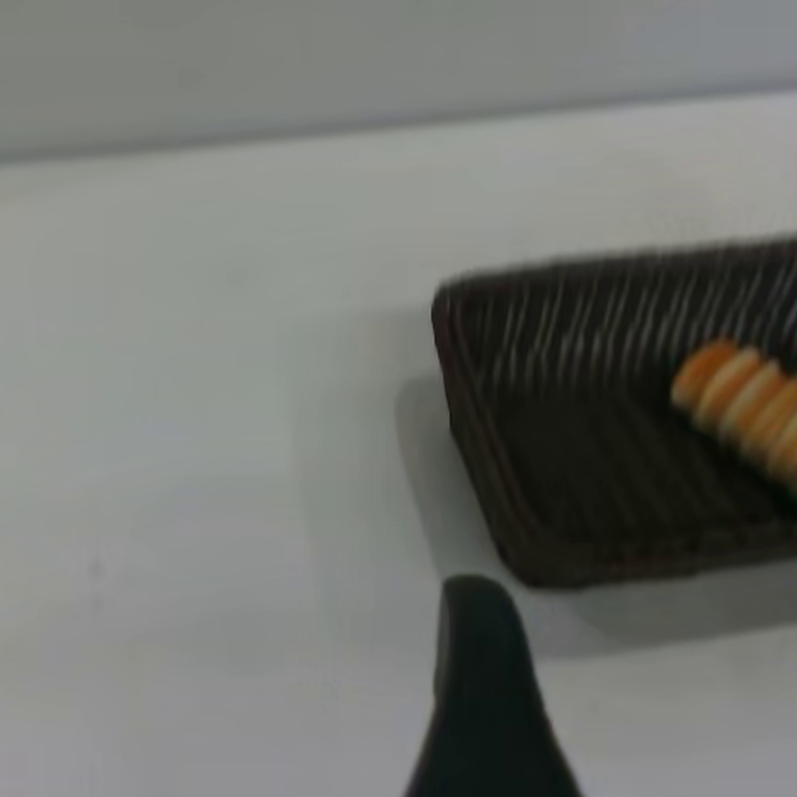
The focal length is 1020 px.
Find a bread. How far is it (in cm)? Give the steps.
Location: (755, 411)
Opposite edges: (738, 455), (793, 374)
Size in the image = √((793 - 738)² + (455 - 374)²) = 98 px
Actual size ≈ 5.7 cm
Depth = focal length × actual size / size in the image = 1020 × 5.7 / 98 = 59.3 cm
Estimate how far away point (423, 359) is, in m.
0.68
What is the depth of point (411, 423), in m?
0.65
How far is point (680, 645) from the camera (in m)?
0.56
